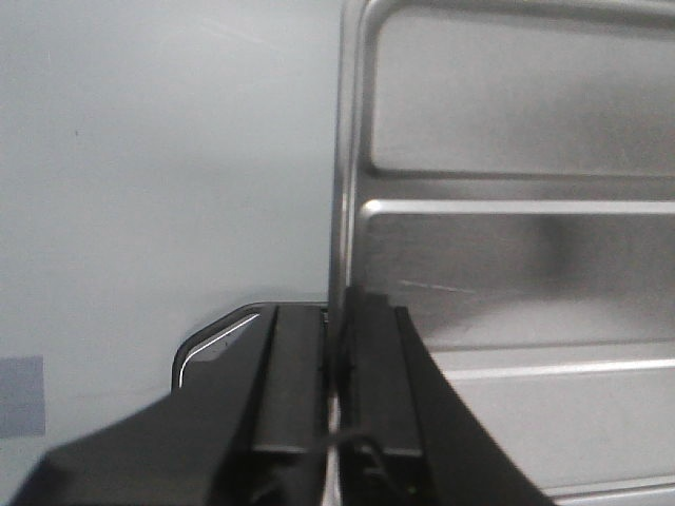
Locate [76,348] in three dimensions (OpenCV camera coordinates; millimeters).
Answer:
(-438, 211, 925)

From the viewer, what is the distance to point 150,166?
92.9cm

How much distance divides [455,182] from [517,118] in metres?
0.02

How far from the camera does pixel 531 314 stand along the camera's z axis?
14.6cm

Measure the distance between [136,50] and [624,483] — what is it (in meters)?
0.95

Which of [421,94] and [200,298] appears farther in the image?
[200,298]

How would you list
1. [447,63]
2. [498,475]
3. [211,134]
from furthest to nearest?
[211,134]
[447,63]
[498,475]

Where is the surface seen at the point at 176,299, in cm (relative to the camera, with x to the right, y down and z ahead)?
(-27.7, 13.3, 97.3)

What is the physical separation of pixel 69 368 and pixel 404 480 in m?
1.06

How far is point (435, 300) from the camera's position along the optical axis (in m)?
0.14

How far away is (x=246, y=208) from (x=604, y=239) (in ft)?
2.72

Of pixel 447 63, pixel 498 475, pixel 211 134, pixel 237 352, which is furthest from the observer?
pixel 211 134

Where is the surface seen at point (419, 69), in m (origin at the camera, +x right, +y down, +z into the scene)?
(0.023, -0.039, 0.127)

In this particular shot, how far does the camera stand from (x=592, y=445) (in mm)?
157

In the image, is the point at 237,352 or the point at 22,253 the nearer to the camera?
the point at 237,352

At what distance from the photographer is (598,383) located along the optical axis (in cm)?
15.3

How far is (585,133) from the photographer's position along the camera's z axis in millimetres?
136

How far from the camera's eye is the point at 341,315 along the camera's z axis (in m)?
0.11

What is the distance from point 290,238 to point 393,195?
2.968 feet

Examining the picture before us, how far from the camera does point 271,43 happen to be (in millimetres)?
948

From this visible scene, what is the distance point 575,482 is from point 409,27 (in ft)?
0.47

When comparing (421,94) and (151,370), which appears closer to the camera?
(421,94)

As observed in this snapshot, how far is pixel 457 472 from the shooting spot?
0.211 ft
